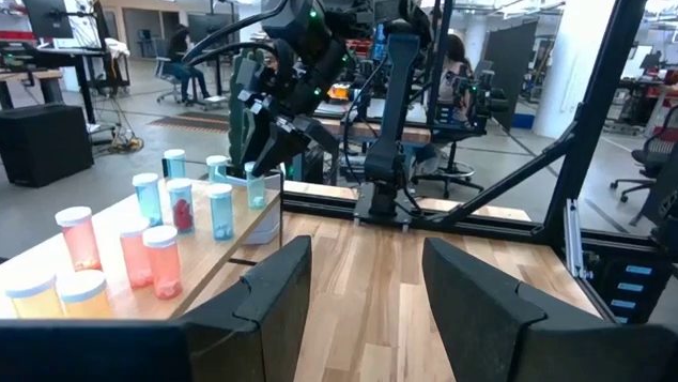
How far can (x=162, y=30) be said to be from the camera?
5287mm

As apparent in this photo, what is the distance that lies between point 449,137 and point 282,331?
75.80 inches

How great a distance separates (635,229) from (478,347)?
354.6cm

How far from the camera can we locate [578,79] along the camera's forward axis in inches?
178.41

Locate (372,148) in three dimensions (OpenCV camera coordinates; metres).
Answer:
(0.069, -0.088, 0.714)

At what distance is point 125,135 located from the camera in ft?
12.79

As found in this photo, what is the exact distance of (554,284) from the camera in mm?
600

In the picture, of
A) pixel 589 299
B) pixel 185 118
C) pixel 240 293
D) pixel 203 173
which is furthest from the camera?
pixel 185 118

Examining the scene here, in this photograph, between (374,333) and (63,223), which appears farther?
(374,333)

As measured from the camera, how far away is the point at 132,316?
0.927ft

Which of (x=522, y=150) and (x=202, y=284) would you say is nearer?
(x=202, y=284)

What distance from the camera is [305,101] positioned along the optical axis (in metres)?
0.47

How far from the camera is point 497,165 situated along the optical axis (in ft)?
12.46

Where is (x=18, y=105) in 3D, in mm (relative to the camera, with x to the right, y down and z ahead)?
(-3014, -805, 3266)

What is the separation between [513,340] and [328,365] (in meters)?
0.41

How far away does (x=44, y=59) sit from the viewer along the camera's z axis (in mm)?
3305

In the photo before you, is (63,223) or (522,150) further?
(522,150)

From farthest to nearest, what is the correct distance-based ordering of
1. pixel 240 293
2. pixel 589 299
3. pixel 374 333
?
pixel 589 299, pixel 374 333, pixel 240 293

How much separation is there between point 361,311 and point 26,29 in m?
4.56

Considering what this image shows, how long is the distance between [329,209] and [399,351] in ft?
1.29

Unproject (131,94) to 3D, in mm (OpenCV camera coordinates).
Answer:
(-3334, -1543, 5553)

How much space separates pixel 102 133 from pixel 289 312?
4.64m

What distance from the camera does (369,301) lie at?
53.3 centimetres
